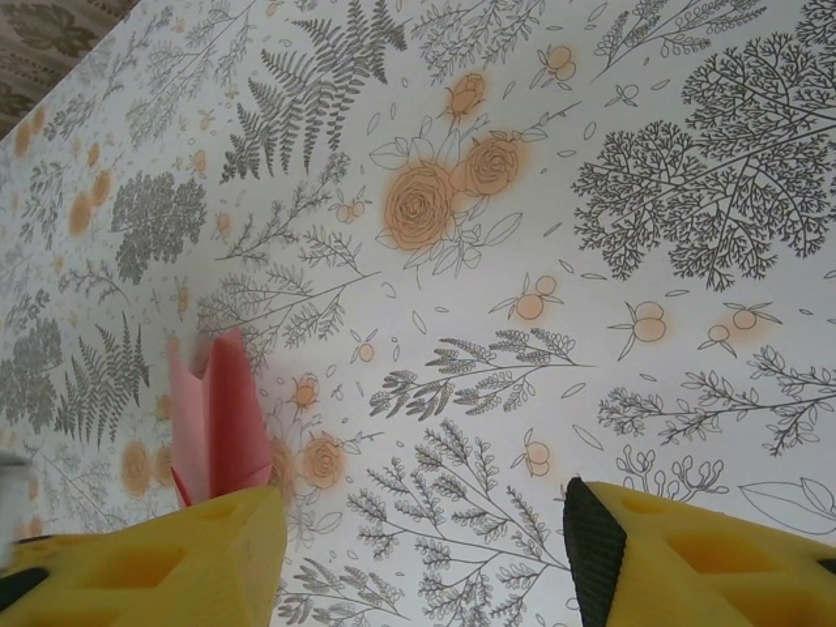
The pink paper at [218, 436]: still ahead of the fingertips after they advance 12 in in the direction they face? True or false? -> False
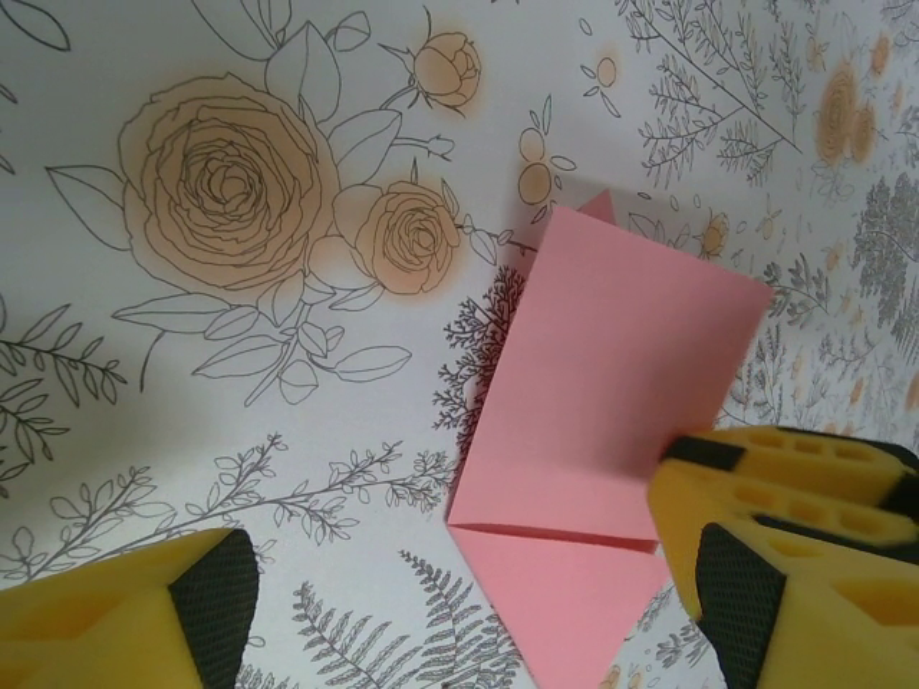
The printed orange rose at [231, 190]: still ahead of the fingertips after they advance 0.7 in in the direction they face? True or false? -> True
